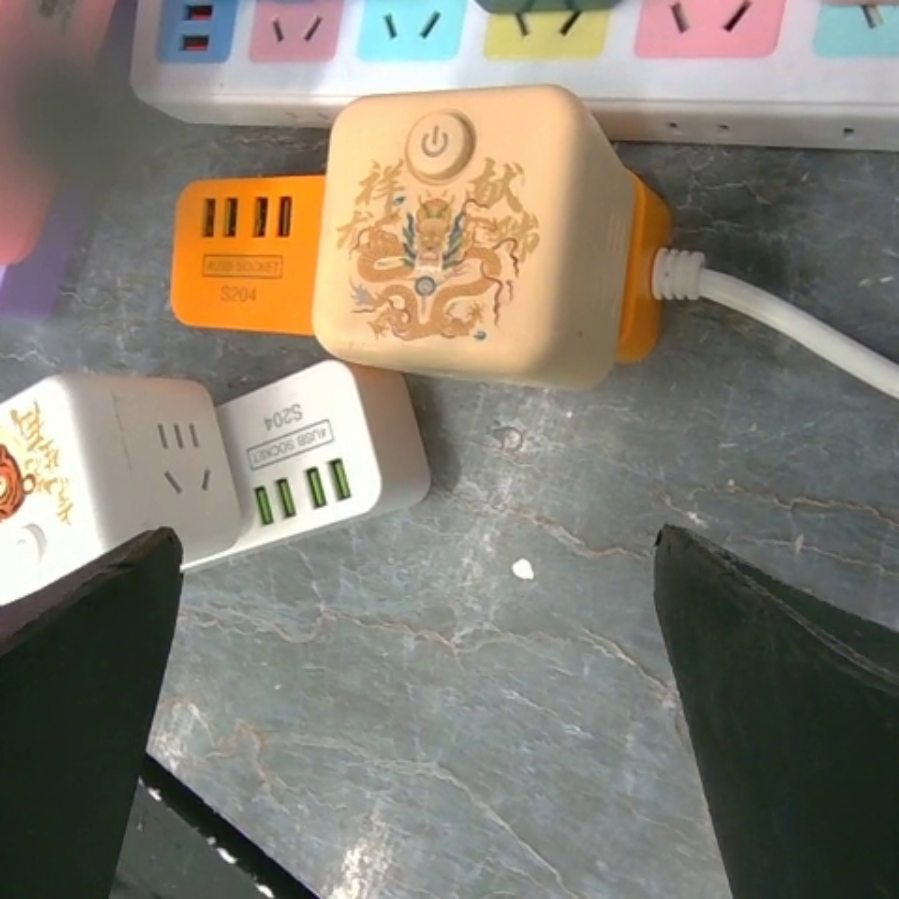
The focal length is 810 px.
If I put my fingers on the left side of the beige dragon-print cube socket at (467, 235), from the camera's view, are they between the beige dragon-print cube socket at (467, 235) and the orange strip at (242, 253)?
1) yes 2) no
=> 1
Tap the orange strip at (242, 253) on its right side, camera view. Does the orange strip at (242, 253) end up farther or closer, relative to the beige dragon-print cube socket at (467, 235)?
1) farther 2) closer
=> 1
